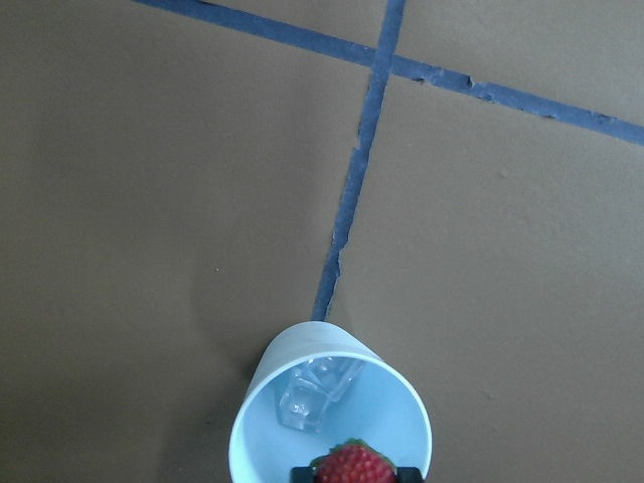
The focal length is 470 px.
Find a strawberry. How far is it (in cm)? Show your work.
Location: (352, 462)
Edges: (313, 460), (389, 460)
Apparent size = 389 - 313 = 76 px
Real size ≈ 2.5 cm
Distance from the camera = focal length · real size / apparent size = 470 · 2.5 / 76 = 15.5 cm
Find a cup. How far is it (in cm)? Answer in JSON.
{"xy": [383, 413], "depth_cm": 21.9}
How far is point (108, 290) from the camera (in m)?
0.243
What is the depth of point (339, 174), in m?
0.249
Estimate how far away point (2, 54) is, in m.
0.227
